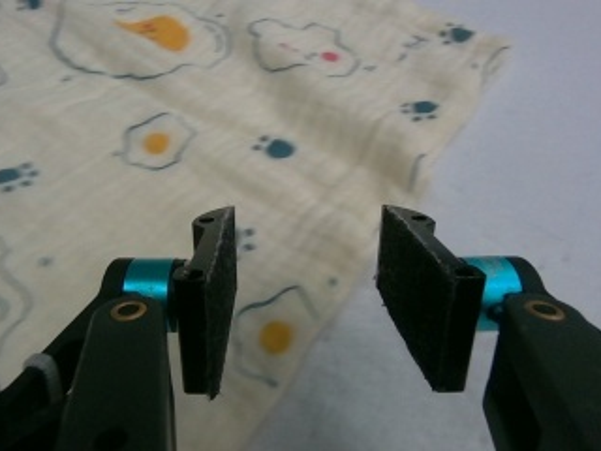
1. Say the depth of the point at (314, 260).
13.6 cm.
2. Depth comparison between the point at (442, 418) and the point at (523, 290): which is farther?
The point at (442, 418).
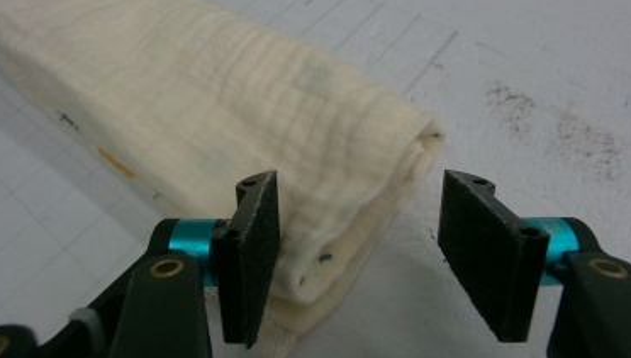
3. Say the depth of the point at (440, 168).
12.7 cm.
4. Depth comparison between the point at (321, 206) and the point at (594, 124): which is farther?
The point at (594, 124).
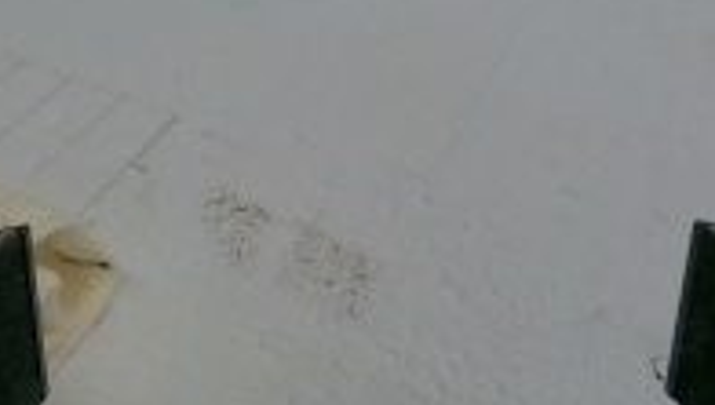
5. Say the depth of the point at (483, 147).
23.2 cm.
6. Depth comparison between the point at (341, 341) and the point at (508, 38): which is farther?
The point at (508, 38).
